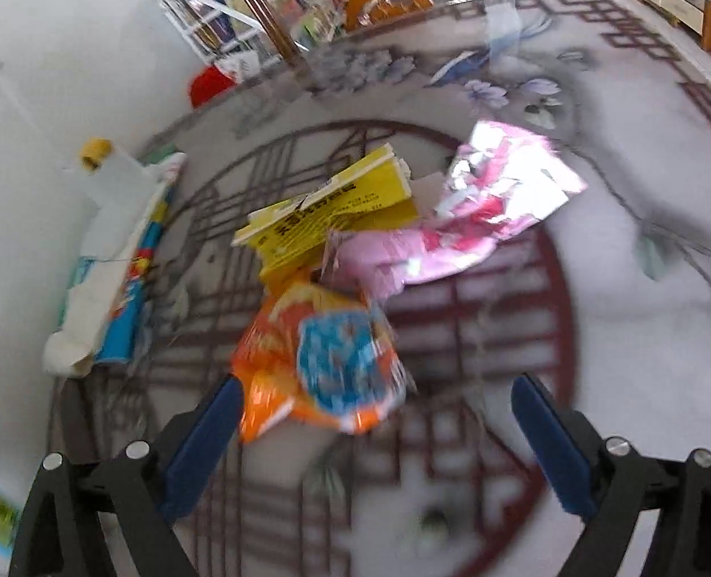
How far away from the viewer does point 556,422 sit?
0.08 metres

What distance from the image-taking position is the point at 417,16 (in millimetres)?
366

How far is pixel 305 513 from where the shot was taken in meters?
0.16

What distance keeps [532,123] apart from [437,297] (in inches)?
5.99

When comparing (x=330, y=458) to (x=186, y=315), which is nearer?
(x=330, y=458)

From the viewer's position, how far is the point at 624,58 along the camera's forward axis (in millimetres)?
197

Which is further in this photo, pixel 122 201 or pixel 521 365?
pixel 122 201

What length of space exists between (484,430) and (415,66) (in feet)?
1.10

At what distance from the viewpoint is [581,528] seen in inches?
4.08

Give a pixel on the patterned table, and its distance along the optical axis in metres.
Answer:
(634, 320), 0.132 metres

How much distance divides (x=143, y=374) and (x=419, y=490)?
0.26m

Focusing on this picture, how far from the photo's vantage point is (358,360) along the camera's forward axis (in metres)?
0.13

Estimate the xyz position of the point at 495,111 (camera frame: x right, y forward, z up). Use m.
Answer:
(0.107, 0.229, 0.138)

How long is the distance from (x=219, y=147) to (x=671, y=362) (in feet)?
1.59

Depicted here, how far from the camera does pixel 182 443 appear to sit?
0.247 ft

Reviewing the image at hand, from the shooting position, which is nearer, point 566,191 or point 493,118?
point 566,191

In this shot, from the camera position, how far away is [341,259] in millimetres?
146

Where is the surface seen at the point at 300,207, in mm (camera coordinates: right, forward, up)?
(-33, 201, 48)
